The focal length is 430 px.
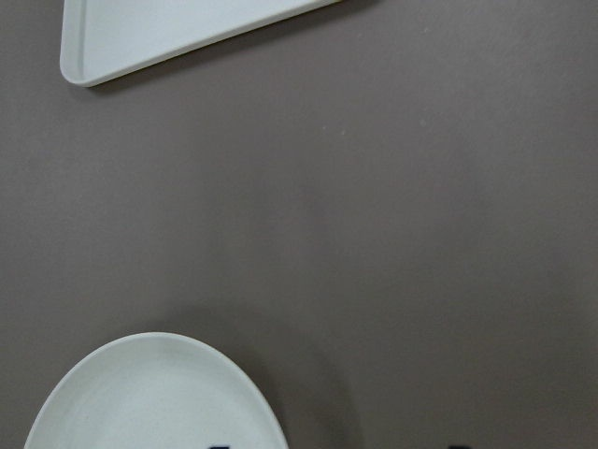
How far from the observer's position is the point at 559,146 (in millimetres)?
251

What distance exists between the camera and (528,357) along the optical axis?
9.08 inches

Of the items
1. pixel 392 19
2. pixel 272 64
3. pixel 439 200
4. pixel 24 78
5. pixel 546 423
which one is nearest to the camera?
pixel 546 423

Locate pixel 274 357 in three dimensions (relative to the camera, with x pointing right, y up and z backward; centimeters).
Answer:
(-1.6, -8.5, -27.4)

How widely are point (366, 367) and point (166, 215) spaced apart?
0.596 ft

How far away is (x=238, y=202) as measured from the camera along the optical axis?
1.018 feet

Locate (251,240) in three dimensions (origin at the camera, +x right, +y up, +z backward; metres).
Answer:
(-0.034, -0.012, -0.299)

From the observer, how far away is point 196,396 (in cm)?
28.4

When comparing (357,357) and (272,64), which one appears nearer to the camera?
(357,357)

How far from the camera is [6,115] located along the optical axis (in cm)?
41.5

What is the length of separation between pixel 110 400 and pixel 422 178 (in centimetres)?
26.1

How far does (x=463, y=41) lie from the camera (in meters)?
0.285

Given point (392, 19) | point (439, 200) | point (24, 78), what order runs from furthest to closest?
1. point (24, 78)
2. point (392, 19)
3. point (439, 200)

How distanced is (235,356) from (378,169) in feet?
0.505

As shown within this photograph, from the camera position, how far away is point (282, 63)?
32.7 centimetres

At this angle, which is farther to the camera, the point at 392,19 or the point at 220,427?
the point at 392,19

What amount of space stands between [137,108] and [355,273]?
232mm

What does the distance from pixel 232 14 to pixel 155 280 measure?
8.65 inches

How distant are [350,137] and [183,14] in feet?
0.639

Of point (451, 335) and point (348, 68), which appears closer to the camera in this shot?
point (451, 335)

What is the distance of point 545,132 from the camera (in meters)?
0.255

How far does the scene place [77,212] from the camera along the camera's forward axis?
14.00 inches

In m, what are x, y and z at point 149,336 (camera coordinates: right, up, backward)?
(-0.099, -0.074, -0.284)
